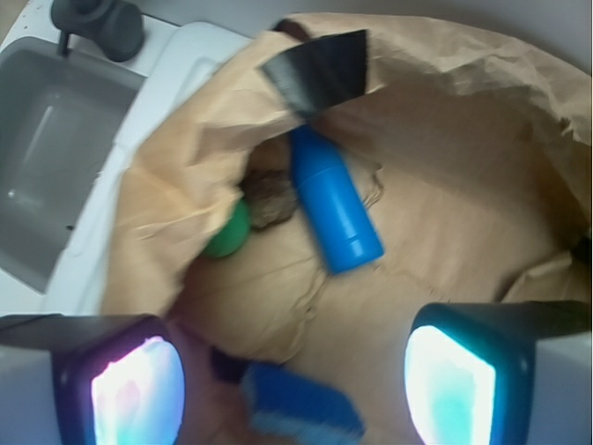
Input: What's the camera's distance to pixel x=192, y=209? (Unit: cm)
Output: 10 cm
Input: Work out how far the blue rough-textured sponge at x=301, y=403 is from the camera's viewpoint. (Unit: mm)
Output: 163 mm
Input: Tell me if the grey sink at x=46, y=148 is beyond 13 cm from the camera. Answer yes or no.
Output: yes
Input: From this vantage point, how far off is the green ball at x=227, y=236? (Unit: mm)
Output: 171 mm
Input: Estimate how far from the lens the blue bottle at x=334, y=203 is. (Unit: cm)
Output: 17 cm
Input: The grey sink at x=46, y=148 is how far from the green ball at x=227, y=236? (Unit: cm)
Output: 24 cm
